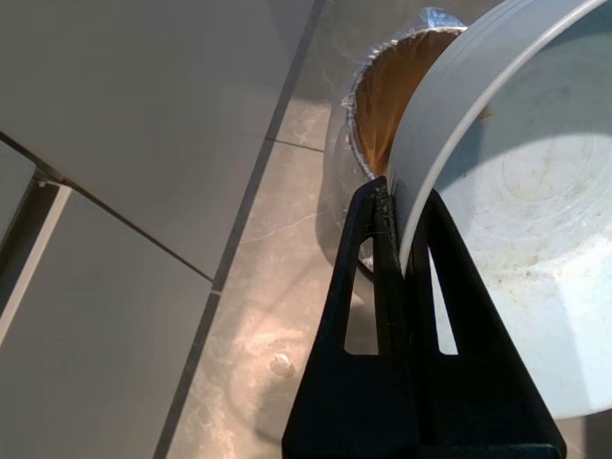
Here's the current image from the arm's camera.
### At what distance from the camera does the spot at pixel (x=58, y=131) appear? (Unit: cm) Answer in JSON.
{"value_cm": 31.0}

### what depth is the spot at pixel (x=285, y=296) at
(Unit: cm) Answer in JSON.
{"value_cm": 71.6}

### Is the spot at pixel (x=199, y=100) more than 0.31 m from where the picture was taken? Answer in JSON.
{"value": true}

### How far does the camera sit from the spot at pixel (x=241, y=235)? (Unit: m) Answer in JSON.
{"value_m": 0.754}

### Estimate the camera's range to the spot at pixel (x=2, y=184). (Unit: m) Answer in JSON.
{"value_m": 0.280}

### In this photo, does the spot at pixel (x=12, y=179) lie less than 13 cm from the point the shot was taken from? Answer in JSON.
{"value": false}

